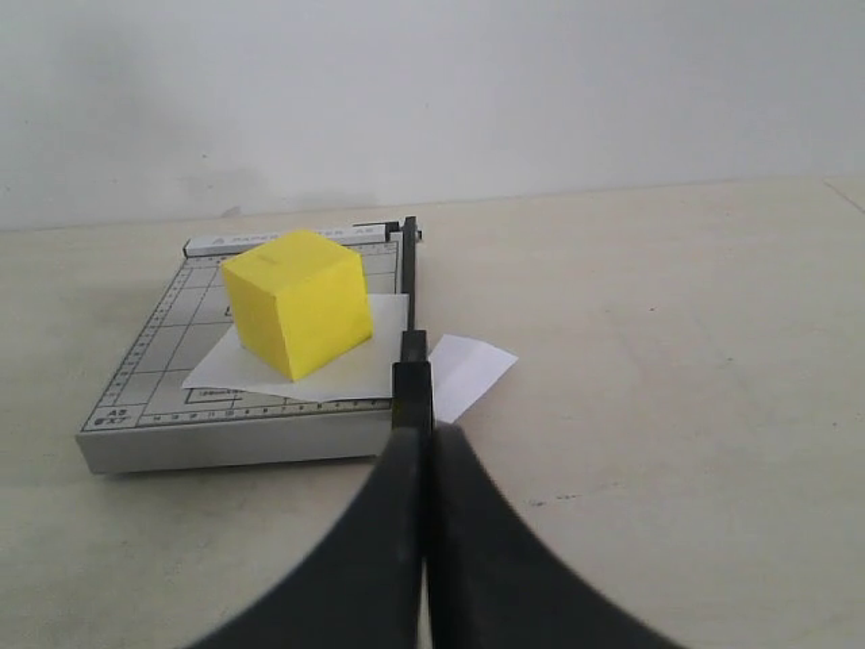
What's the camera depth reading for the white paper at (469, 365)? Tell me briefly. The estimated depth of the white paper at (469, 365) from the camera is 424mm.
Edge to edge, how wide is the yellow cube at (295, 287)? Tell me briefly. The breadth of the yellow cube at (295, 287) is about 87mm.
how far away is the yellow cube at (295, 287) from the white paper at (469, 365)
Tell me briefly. From the white paper at (469, 365) to the yellow cube at (295, 287) it is 122mm.
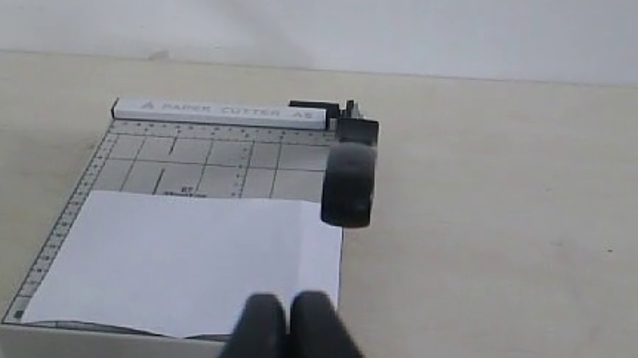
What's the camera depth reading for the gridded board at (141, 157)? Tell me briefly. The estimated depth of the gridded board at (141, 157) from the camera is 528mm.
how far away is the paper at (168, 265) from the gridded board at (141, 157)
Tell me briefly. From the gridded board at (141, 157) to the paper at (168, 265) it is 116mm.
